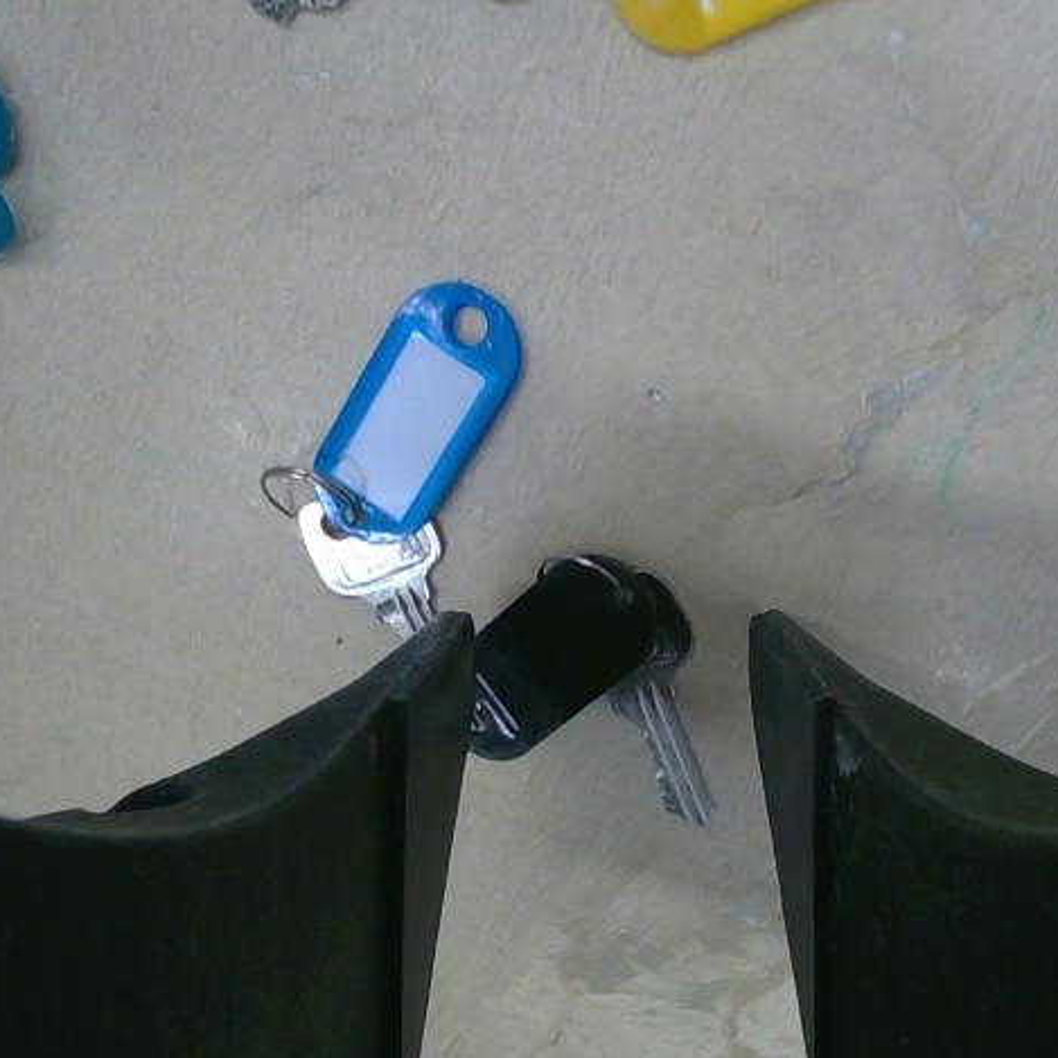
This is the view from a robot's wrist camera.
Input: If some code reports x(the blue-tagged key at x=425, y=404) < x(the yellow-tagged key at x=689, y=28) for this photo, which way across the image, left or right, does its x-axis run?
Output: right
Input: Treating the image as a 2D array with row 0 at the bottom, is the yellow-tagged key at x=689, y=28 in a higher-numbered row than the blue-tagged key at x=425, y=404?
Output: yes
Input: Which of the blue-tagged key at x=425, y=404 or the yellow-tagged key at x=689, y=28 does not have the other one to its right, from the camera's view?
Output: the yellow-tagged key
